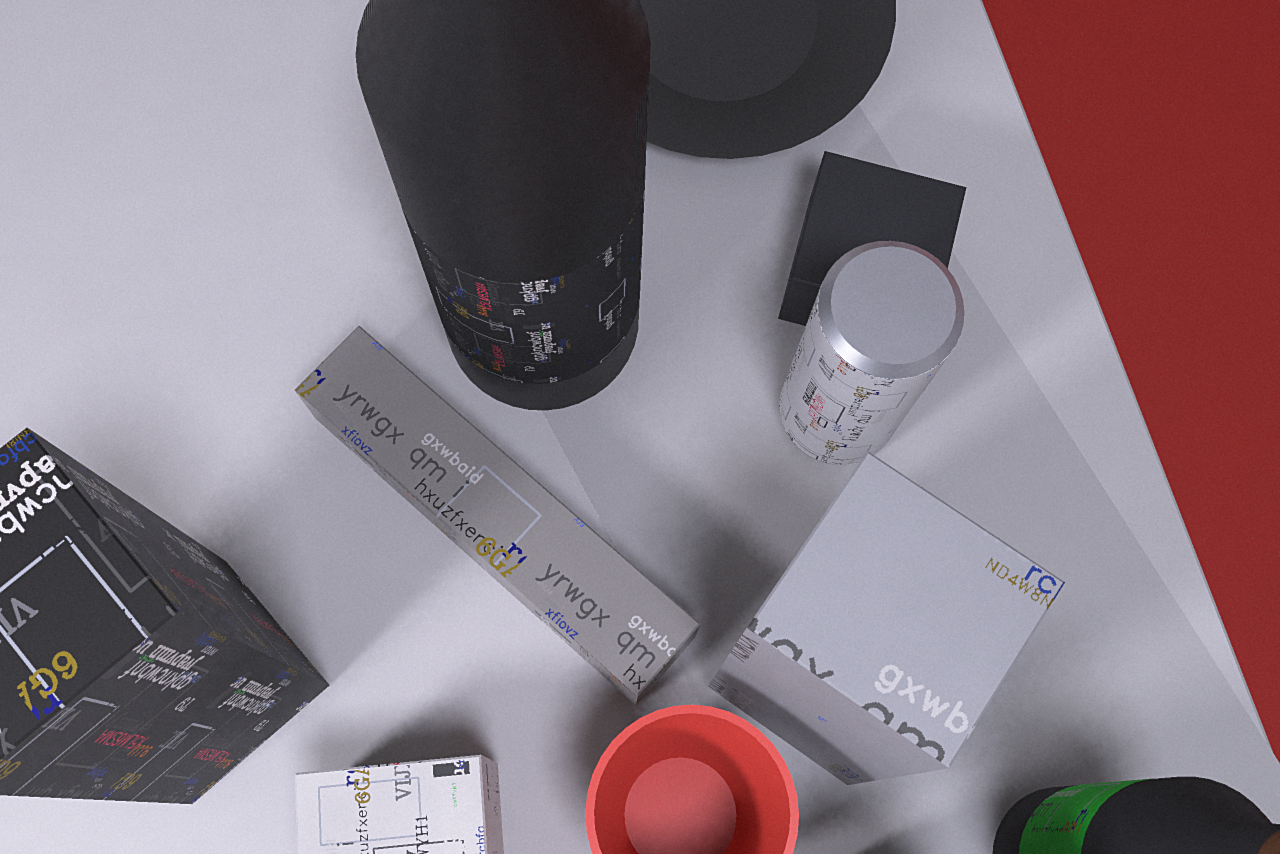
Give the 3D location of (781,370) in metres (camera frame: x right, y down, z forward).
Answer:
(0.064, -0.026, 0.639)

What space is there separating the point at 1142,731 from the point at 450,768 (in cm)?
29.5

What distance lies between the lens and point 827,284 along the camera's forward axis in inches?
20.04

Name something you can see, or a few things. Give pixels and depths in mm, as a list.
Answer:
- box (125, 644): 387 mm

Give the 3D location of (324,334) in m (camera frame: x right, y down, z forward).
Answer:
(-0.143, -0.042, 0.640)

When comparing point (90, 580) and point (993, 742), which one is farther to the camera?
point (993, 742)

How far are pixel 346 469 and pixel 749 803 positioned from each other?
0.227 meters

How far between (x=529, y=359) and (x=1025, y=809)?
0.268 metres

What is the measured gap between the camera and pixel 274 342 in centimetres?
63.9

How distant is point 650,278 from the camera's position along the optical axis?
65.0 cm

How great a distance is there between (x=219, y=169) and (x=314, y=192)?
0.047m

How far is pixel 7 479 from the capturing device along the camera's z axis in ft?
1.309

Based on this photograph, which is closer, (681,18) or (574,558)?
(574,558)

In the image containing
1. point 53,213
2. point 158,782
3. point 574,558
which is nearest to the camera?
point 158,782

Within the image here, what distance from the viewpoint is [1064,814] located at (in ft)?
1.668

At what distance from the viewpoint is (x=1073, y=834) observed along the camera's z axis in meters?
0.486

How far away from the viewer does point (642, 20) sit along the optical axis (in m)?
0.420

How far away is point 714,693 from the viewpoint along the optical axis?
59.9cm
